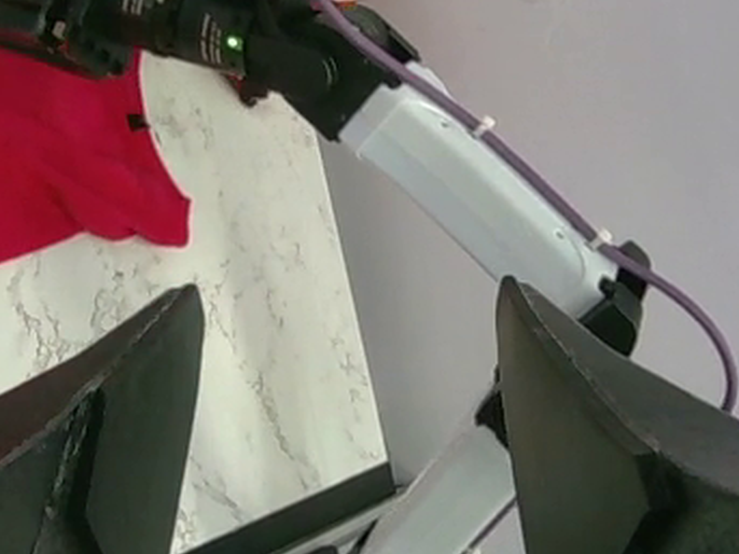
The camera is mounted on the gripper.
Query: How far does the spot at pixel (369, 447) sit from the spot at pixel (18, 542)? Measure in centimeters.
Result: 90.7 centimeters
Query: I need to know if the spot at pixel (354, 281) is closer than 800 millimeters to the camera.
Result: Nope
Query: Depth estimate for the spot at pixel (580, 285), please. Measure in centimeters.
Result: 48.9 centimeters
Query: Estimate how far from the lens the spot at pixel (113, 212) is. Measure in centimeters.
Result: 69.6 centimeters
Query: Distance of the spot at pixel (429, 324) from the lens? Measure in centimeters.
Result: 100.8 centimeters
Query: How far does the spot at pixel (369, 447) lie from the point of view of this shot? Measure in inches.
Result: 37.8 inches
